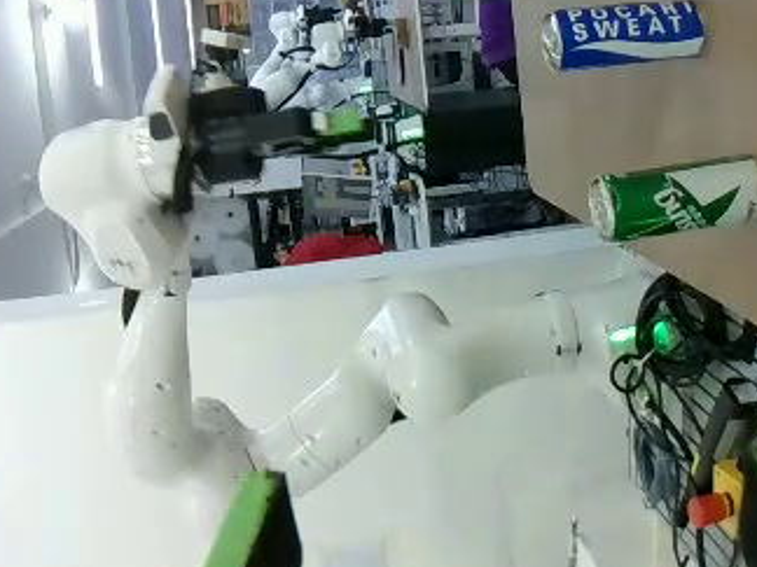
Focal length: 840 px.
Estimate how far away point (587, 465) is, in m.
2.30
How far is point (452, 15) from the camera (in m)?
3.74
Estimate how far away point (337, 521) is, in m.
2.17
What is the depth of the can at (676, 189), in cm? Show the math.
Physical size ≈ 4.9 cm
Endpoints: (674, 166), (682, 230)
Apparent size = √((682 − 674)² + (230 − 166)²) = 64 px
Depth = focal length × physical size / apparent size = 840 × 4.9 / 64 = 64.3 cm
